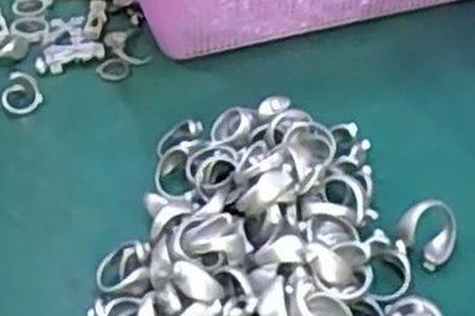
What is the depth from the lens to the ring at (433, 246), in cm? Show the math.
Opposite edges: (406, 210), (449, 260)
Real span across the line of sight ≈ 2.9 cm
Span in pixels = √((449 - 406)² + (260 - 210)²) = 66 px
Focal length ≈ 870 px
Distance from the camera = focal length × real span / span in pixels = 870 × 2.9 / 66 = 38.2 cm
